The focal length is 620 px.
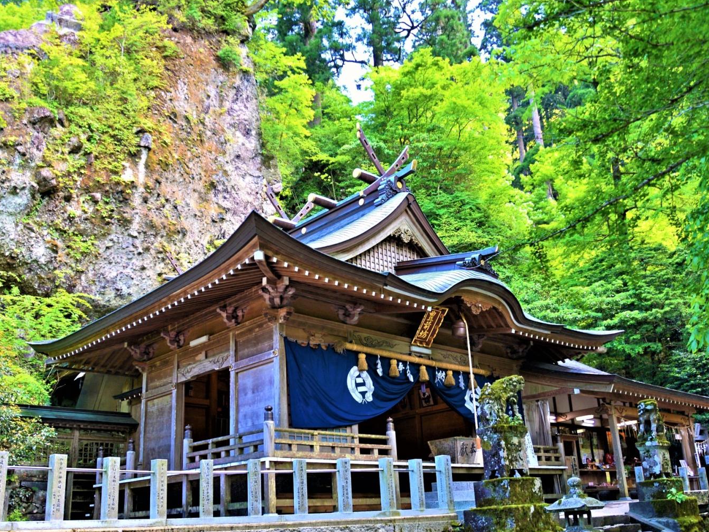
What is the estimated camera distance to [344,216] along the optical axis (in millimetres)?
16573

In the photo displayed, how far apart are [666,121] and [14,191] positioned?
1790cm

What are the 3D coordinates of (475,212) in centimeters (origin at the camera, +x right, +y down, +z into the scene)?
(492, -218, 2494)

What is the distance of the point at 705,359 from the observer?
20572 mm

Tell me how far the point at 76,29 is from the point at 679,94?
882 inches

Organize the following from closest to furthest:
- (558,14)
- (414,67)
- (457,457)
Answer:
1. (558,14)
2. (457,457)
3. (414,67)

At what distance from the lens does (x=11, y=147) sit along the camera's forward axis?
18.6m

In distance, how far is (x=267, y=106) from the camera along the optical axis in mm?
27653

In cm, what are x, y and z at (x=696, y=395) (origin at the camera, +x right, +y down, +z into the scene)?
(972, 367, 1729)

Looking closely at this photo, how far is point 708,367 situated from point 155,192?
64.1ft

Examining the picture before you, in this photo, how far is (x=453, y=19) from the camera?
111ft

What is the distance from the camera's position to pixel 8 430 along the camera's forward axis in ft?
34.5

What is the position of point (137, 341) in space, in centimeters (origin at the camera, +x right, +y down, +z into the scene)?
(-462, 162, 1323)

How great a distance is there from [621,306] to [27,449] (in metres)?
18.4

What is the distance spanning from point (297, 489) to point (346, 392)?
123 inches

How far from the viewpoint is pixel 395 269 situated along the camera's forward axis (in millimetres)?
14445

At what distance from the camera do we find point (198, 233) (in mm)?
21621

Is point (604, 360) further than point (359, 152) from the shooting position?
No

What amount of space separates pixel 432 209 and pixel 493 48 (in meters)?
17.3

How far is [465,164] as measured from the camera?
2657 cm

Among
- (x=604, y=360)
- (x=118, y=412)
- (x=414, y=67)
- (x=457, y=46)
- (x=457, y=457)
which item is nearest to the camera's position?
(x=457, y=457)

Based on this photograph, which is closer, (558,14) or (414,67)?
(558,14)

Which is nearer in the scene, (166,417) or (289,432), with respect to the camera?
(289,432)
